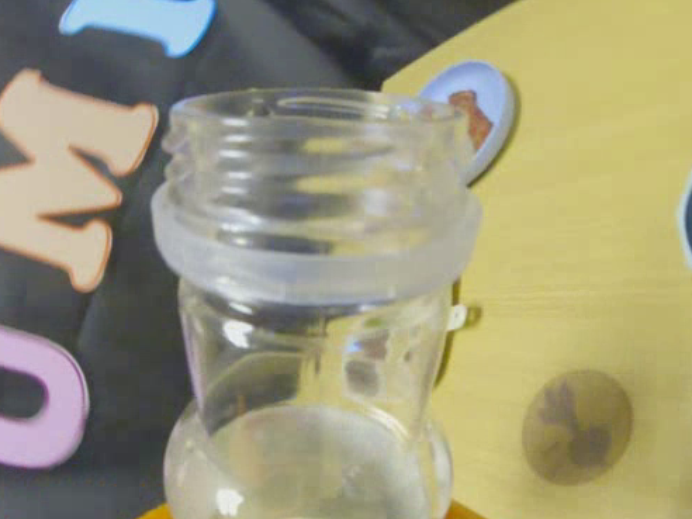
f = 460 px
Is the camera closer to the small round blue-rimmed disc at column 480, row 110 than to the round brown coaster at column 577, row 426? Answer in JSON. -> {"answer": false}
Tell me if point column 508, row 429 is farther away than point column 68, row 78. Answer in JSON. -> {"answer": false}
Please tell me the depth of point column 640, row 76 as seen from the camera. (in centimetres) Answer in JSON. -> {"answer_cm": 32.3}
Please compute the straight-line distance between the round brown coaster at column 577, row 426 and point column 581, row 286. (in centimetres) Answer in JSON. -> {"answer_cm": 12.1}
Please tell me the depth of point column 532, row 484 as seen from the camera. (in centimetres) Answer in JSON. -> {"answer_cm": 27.3}
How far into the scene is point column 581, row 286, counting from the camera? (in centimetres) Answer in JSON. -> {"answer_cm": 32.3}
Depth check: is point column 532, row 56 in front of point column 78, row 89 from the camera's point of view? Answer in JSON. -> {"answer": true}
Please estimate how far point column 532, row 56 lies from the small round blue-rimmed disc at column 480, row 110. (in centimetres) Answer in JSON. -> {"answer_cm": 12.0}
